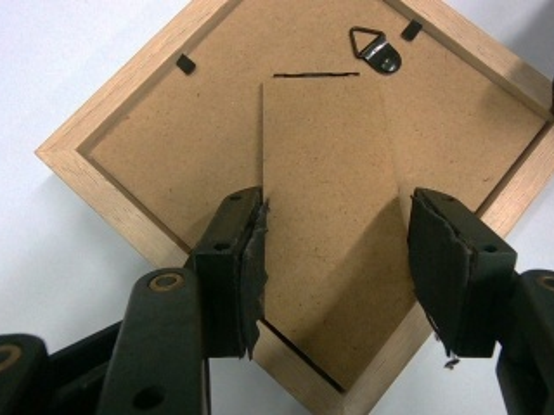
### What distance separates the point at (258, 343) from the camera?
8.9 centimeters.

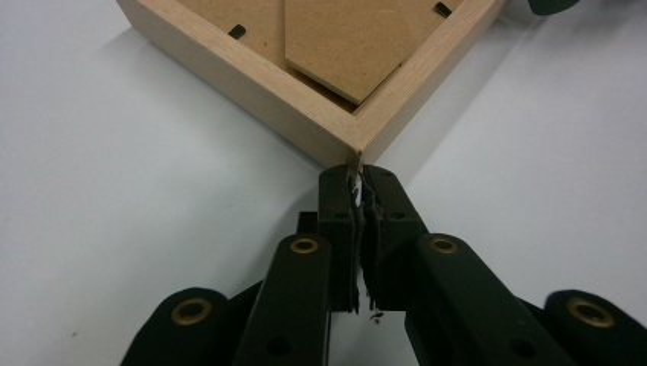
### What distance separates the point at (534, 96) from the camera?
13.8 centimeters.

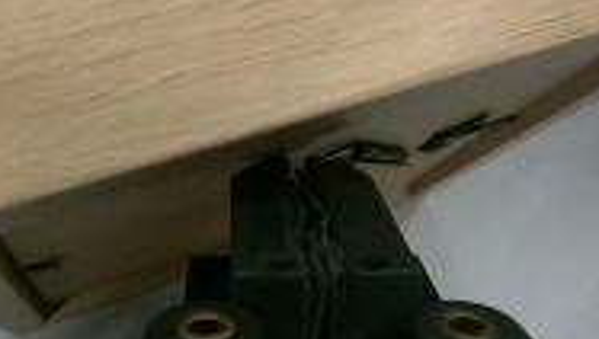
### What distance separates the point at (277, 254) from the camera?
7.3 centimeters.

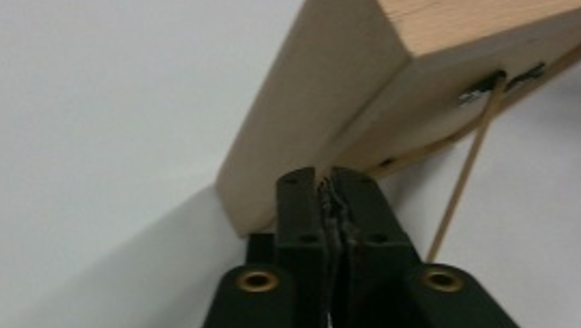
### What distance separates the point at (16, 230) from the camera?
17.0 centimeters.

